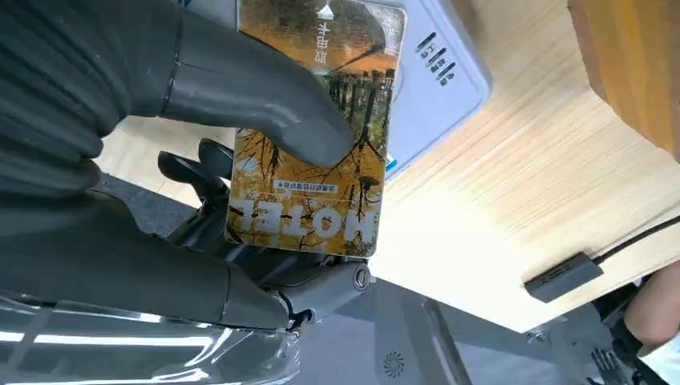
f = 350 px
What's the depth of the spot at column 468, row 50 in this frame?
Roughly 134 mm.

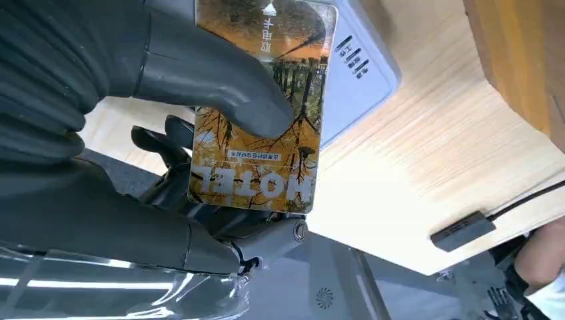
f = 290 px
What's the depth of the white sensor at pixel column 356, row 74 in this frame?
Roughly 144 mm.

